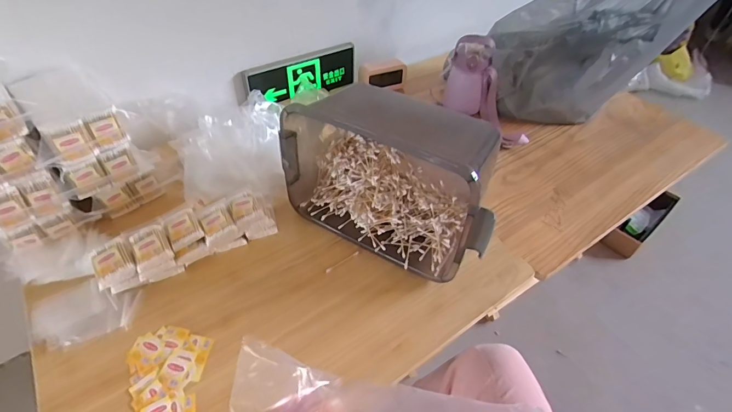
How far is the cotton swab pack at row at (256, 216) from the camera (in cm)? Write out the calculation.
Edges: (244, 191), (260, 238)
True size: about 9.5 cm
Apparent size = sqrt((260 - 244)^2 + (238 - 191)^2) = 50 px
Focal length: about 390 px
Distance = focal length * true size / apparent size = 390 * 9.5 / 50 = 74.1 cm
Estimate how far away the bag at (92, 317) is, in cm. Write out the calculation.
Edges: (30, 329), (142, 291)
True size: about 19.9 cm
Apparent size = sqrt((142 - 30)^2 + (329 - 291)^2) = 118 px
Distance = focal length * true size / apparent size = 390 * 19.9 / 118 = 65.8 cm
